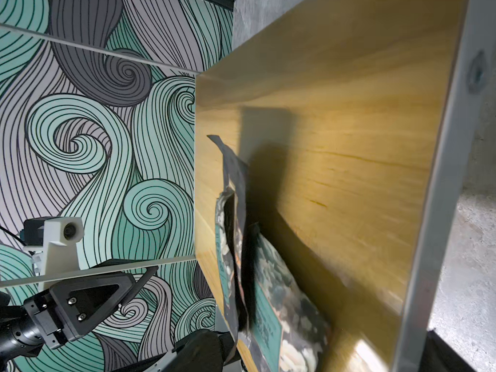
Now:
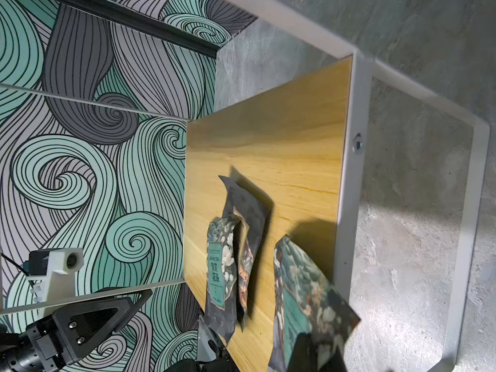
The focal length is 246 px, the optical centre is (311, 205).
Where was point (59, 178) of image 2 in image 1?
[74, 140]
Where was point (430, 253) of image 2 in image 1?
[495, 250]
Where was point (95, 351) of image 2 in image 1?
[118, 312]
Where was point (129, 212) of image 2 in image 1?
[145, 178]
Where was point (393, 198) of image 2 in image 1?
hidden
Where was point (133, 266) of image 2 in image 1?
[151, 234]
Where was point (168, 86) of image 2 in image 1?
[181, 42]
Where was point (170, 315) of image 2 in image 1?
[188, 282]
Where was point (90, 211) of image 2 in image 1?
[106, 176]
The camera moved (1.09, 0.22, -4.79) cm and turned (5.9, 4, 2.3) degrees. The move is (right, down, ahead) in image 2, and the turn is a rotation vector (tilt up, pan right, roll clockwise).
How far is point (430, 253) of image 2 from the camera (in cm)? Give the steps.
In image 1: (495, 250)
Lens distortion: small
With the camera's turn undone = (495, 250) rotated by (-5.9, -4, -2.3) degrees = (475, 267)
Shift in x = 475 − 430 = 45 px
Pixels from centre = 475 − 311 = 164 px
Depth = (focal length × move right − pixels from centre × move ahead) / shift = (246 × 1.09 − 164 × (-4.79)) / 45 = (268.14 − (-785.56)) / 45 = 1053.7 / 45 = 23.4 cm
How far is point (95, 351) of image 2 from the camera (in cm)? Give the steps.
In image 1: (118, 312)
Lens distortion: small, but non-square pixels can throw off triangulation
Estimated depth ≈ 68.0 cm
